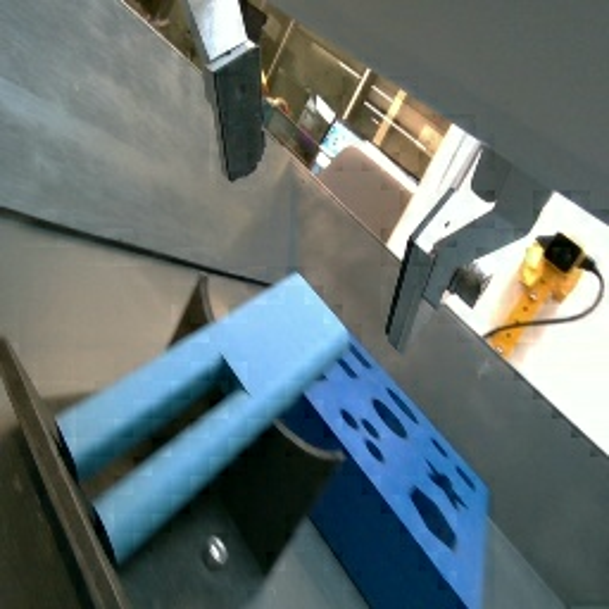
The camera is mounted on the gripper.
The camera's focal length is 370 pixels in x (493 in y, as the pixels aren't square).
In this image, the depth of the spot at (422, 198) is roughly 68.5 centimetres.
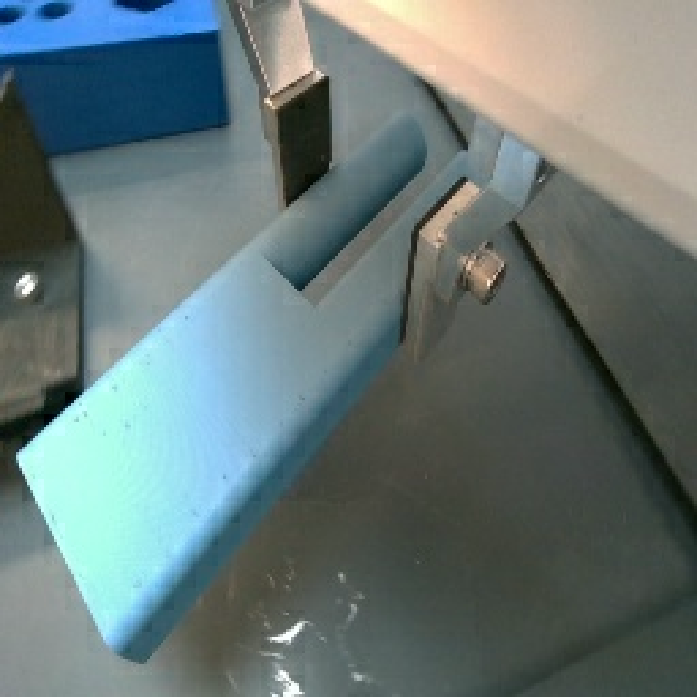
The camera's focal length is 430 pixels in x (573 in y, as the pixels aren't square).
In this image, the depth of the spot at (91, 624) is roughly 15.7 centimetres.
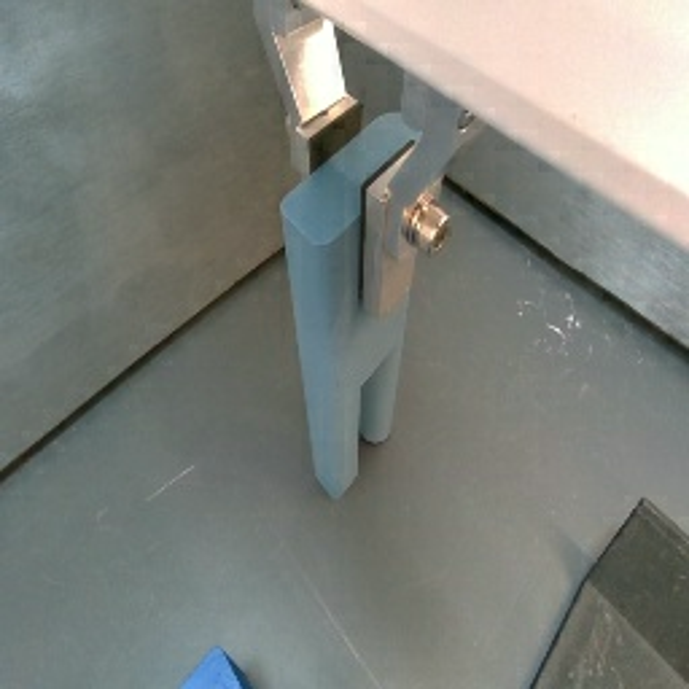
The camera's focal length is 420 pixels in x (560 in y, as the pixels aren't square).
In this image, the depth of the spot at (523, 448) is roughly 24.9 centimetres.
